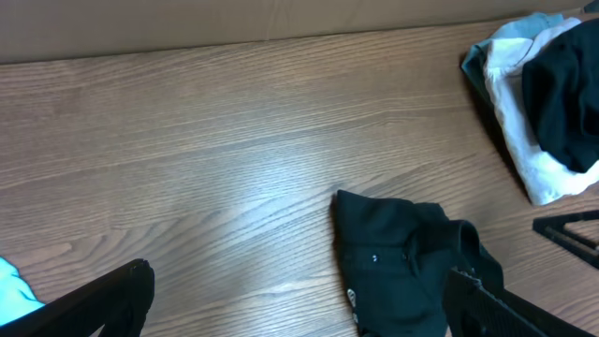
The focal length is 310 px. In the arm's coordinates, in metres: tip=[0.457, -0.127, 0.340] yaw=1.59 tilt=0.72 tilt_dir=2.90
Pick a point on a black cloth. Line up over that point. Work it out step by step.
Black cloth: pixel (402, 244)
Going straight down, the gripper lands at: (243, 249)
Offset right in the picture ≈ 0.209 m
Offset up in the picture ≈ 0.009 m
Picture right, in the arm's axes = (cos(yaw), sin(yaw)) = (cos(1.59), sin(1.59)) = (-0.019, 1.000)
Picture up, in the arm's axes = (-sin(yaw), cos(yaw)) = (-1.000, -0.019)
Move = offset right * picture right + offset up * picture up = 0.209 * (-0.019, 1.000) + 0.009 * (-1.000, -0.019) = (-0.013, 0.209) m
Goal = tip + move = (0.457, -0.127) + (-0.013, 0.209) = (0.444, 0.082) m
Length of the move = sqrt((-0.013)^2 + 0.209^2) = 0.209 m
Lined up before the move (within 0.02 m)? 0.209 >= 0.02, so no
